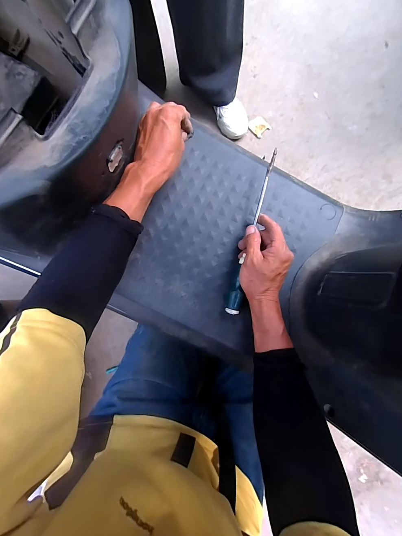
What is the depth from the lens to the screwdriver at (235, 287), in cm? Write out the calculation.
Edges: (274, 149), (232, 315)
Physical size across the line of sight ≈ 30.0 cm
Size in pixels = sqrt((274 - 232)^2 + (315 - 149)^2) = 171 px
Focal length ≈ 240 px
Distance = focal length * physical size / size in pixels = 240 * 30.0 / 171 = 42.1 cm
